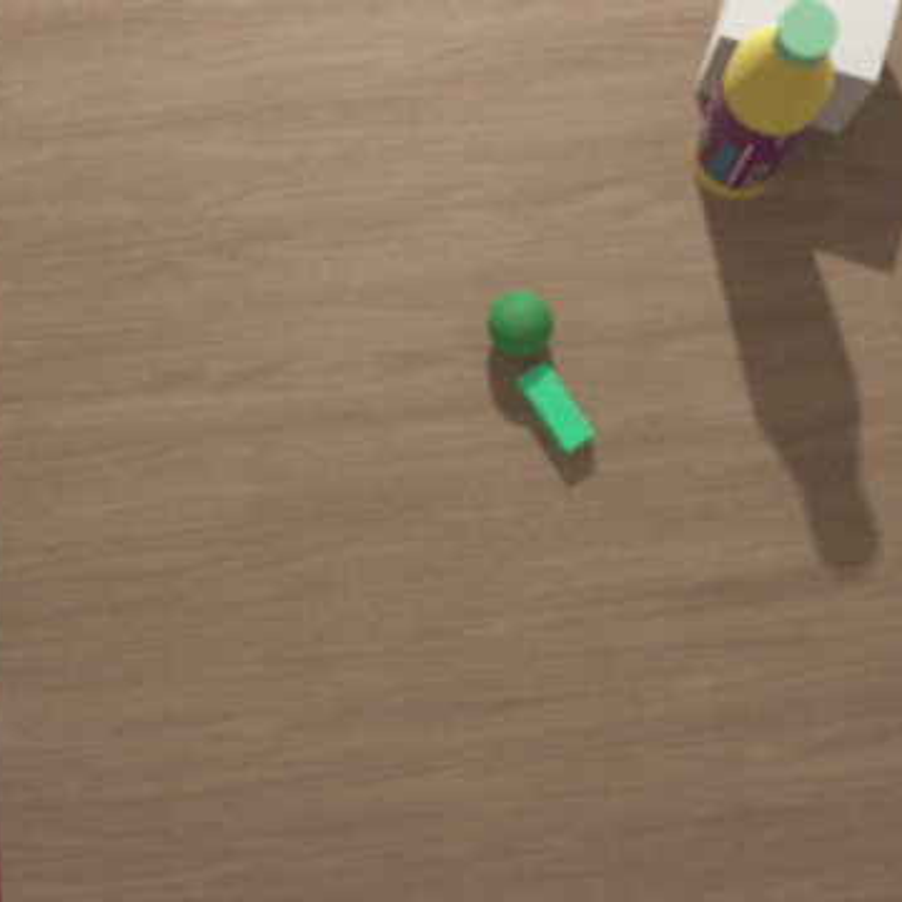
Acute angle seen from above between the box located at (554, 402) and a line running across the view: 57 deg
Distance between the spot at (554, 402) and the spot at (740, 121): 192 mm
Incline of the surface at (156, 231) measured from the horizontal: 0 deg
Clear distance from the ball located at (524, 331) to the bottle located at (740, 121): 131 mm
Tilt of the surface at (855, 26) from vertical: 90 deg
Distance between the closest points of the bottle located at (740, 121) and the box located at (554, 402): 155 mm
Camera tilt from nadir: 8 deg
